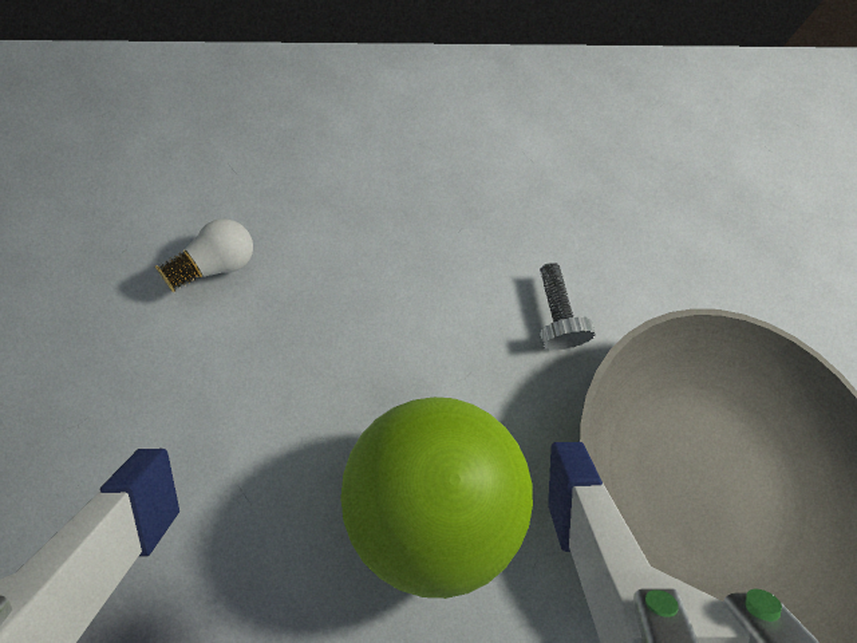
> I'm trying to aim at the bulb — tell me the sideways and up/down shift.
7.8 cm left and 3.2 cm up
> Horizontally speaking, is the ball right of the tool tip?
yes
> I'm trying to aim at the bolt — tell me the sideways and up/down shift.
7.4 cm right and 0.1 cm up
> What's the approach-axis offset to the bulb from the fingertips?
11.3 cm
